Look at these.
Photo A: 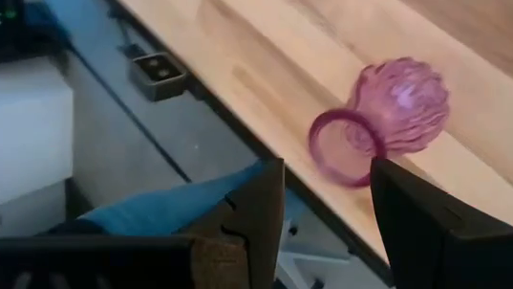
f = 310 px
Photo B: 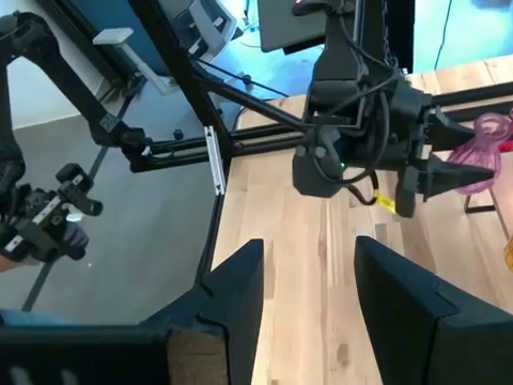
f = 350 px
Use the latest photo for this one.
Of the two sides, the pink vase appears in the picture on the right.
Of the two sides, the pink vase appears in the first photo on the right.
